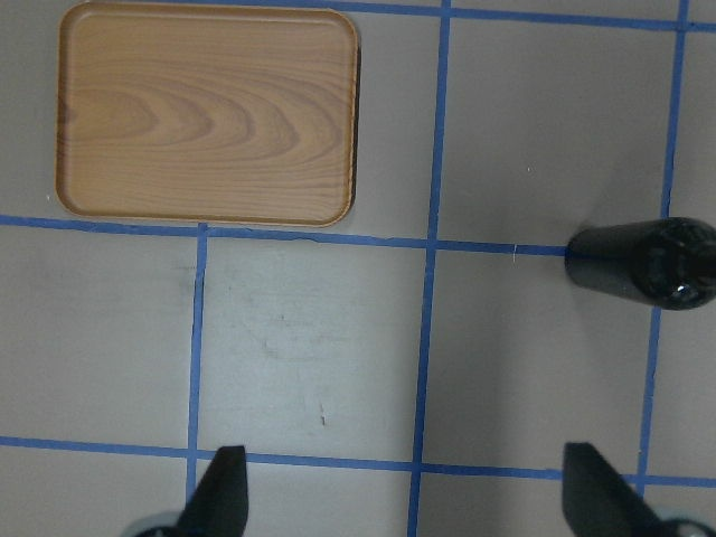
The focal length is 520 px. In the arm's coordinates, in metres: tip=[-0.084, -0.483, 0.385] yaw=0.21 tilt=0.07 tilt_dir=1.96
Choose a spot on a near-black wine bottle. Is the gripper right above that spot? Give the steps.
Near-black wine bottle: at (660, 262)
Where the gripper would land: (378, 312)
Offset right in the picture ~ 0.204 m
Offset up in the picture ~ 0.053 m
Picture right, in the arm's axes = (cos(yaw), sin(yaw)) = (cos(0.21), sin(0.21)) = (0.978, 0.208)
Picture up, in the arm's axes = (-sin(yaw), cos(yaw)) = (-0.208, 0.978)
Move = offset right * picture right + offset up * picture up = 0.204 * (0.978, 0.208) + 0.053 * (-0.208, 0.978) = (0.188, 0.094) m
Target = tip + move = (-0.084, -0.483) + (0.188, 0.094) = (0.104, -0.389) m
Length of the move = sqrt(0.188**2 + 0.094**2) = 0.210 m
Lined up (within 0.02 m)? 0.210 >= 0.02, so no
